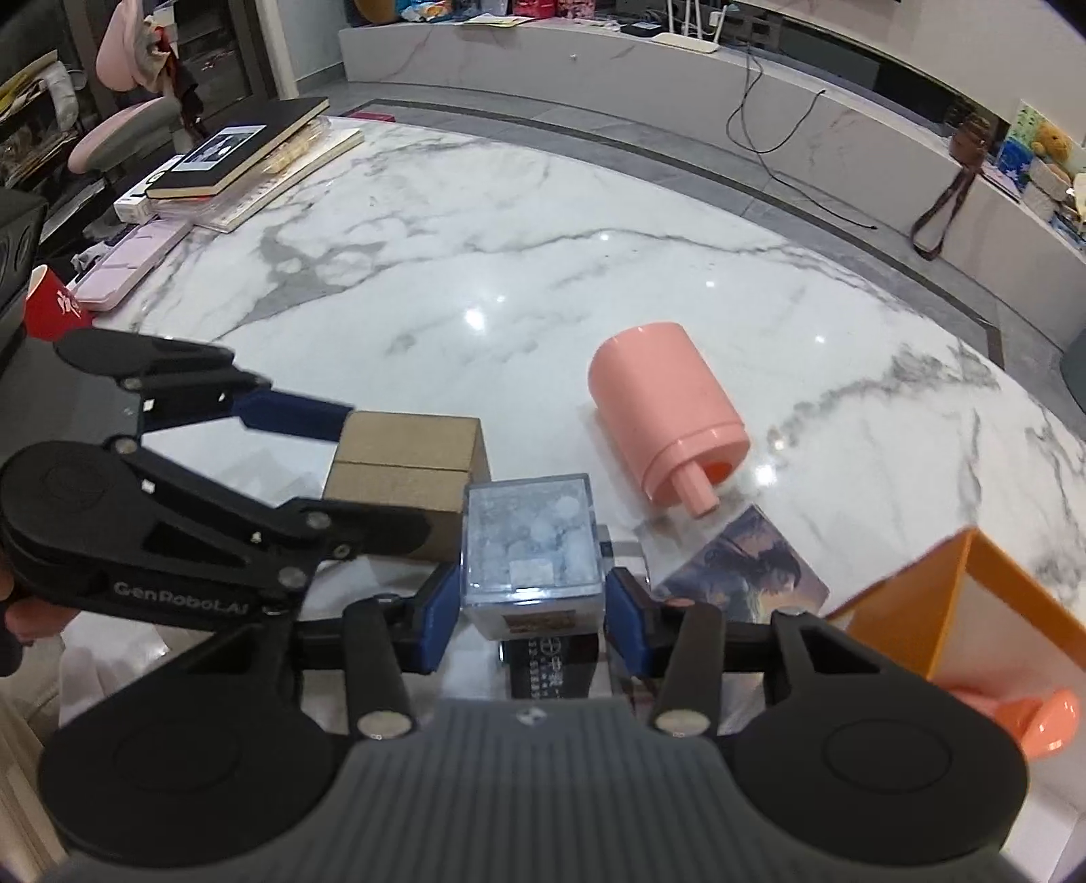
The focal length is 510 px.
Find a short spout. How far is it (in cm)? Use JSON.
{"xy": [694, 488], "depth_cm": 20.0}
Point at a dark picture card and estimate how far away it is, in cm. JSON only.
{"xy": [748, 564], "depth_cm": 19.3}
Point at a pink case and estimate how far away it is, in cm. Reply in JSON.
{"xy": [132, 265], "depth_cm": 37.1}
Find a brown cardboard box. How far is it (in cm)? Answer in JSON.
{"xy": [406, 467], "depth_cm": 19.0}
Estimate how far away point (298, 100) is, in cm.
46.7
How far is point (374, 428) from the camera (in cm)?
20.0
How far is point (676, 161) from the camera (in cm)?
122.9
